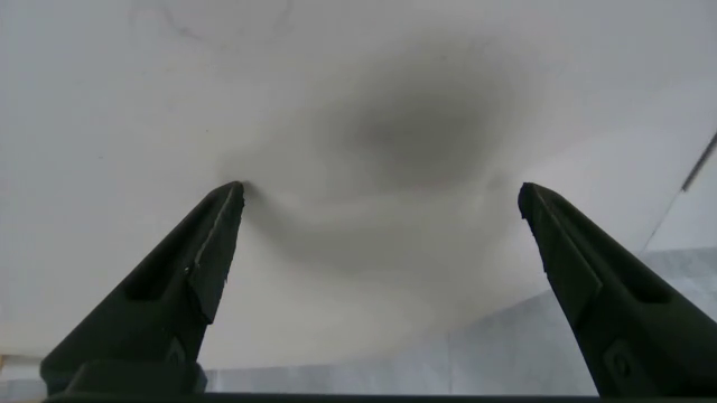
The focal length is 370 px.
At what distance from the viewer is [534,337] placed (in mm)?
572

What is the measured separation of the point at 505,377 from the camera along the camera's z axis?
0.57 metres

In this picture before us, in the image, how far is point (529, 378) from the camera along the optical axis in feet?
1.83

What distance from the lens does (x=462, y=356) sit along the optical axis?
2.030 feet

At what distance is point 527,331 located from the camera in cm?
58.0

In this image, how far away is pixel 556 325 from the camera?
0.56 m
